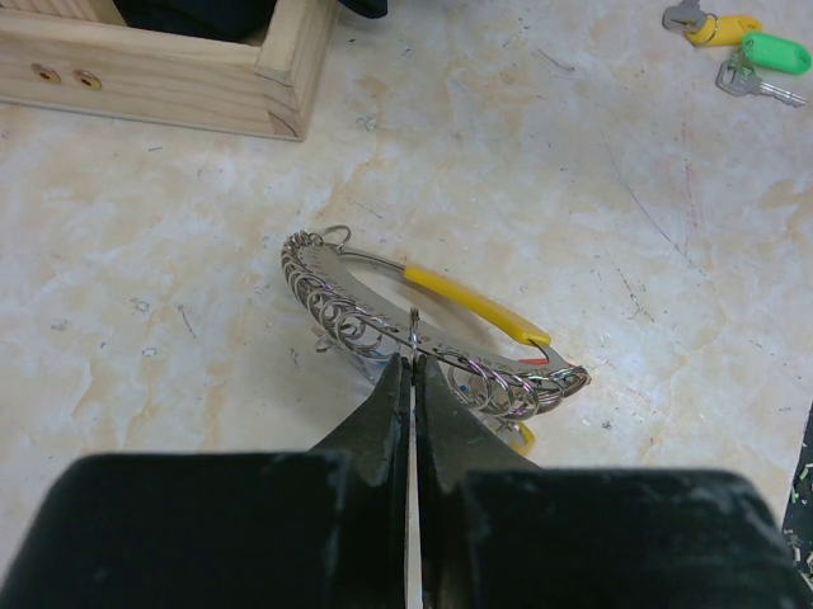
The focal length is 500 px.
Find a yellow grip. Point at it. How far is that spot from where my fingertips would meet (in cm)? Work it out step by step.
Where the fingertips would meet: pixel (416, 369), depth ≈ 14.9 cm
Yellow grip: pixel (492, 311), depth ≈ 22.7 cm
Forward = object depth - fingertip depth = 22.7 - 14.9 = 7.8 cm
Right of the fingertips ≈ 3.5 cm
Down from the fingertips ≈ -1.6 cm
Distance = sqrt(forward^2 + right^2 + down^2) = sqrt(7.8^2 + 3.5^2 + (-1.6)^2) = 8.7 cm
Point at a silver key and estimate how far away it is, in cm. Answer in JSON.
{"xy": [738, 79], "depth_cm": 29.6}
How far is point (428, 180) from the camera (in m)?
0.269
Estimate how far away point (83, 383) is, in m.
0.227
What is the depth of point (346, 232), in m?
0.257
